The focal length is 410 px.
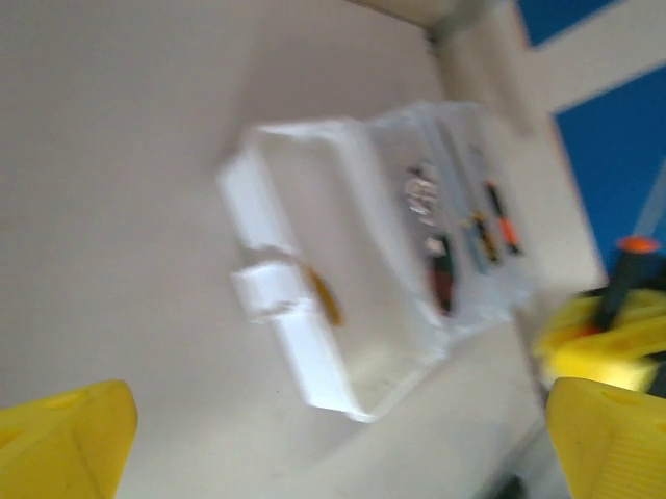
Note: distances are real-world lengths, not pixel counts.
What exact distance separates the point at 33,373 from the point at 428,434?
405 mm

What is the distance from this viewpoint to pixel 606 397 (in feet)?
0.258

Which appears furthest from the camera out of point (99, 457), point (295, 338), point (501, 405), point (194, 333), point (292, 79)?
point (501, 405)

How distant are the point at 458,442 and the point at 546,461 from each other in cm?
24.3

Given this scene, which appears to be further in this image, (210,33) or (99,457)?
(210,33)

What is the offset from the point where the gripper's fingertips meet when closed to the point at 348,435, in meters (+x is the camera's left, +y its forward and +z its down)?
(-0.013, 0.316, 0.153)

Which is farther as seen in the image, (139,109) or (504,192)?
(504,192)

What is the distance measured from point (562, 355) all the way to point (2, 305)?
0.325 metres

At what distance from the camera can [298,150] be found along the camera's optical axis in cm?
44.9

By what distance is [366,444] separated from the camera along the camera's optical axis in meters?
0.422

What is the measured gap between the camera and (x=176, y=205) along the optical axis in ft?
1.146

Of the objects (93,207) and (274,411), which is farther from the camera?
(274,411)

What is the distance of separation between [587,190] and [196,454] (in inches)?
26.31

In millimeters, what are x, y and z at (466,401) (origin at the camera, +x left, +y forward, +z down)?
(-179, 548, 206)

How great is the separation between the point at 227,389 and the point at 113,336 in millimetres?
100

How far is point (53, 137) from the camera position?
0.300m

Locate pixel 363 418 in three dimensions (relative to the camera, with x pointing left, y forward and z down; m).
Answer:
(-0.025, 0.338, 0.141)

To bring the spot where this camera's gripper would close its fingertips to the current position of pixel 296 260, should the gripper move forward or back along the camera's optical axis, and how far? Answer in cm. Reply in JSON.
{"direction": "forward", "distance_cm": 23.6}

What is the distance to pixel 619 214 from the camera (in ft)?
2.062

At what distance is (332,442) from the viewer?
396 mm

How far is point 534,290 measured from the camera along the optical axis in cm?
47.3

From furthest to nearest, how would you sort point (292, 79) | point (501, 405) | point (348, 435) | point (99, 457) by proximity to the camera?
point (501, 405) → point (292, 79) → point (348, 435) → point (99, 457)

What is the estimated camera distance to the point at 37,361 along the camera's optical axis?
264mm

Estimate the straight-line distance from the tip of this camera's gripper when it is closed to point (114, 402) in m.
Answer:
0.049

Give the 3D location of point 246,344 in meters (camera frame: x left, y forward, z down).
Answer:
(0.077, 0.361, 0.085)

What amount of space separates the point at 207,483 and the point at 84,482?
0.277 metres

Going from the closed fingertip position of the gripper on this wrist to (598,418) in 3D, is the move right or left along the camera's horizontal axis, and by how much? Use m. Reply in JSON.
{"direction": "right", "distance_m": 0.048}
